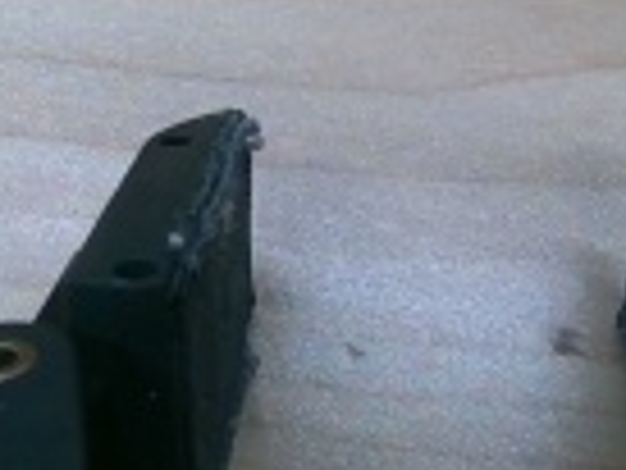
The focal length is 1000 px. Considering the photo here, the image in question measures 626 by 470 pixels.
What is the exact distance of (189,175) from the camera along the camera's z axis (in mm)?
77

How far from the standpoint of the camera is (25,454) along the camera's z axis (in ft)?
0.185

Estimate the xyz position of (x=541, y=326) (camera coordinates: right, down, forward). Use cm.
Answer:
(2.5, 1.0, 10.8)

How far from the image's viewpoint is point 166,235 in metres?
0.069

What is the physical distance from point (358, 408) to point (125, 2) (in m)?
0.062

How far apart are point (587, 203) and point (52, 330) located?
7.0cm

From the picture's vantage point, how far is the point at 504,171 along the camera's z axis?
0.383ft

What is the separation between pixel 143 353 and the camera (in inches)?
2.63

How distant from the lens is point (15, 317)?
0.111 meters

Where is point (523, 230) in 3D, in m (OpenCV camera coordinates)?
(0.024, -0.001, 0.113)

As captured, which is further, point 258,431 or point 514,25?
point 514,25

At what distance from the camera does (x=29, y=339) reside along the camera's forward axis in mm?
66

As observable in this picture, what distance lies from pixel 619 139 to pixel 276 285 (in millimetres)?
45

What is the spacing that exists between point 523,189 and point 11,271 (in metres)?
0.059

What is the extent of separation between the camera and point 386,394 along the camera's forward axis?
4.16 inches

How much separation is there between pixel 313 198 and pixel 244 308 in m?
0.023

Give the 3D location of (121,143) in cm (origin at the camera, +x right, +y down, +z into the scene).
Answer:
(-2.3, -1.1, 12.0)

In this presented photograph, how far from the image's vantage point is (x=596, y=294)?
11.0 centimetres
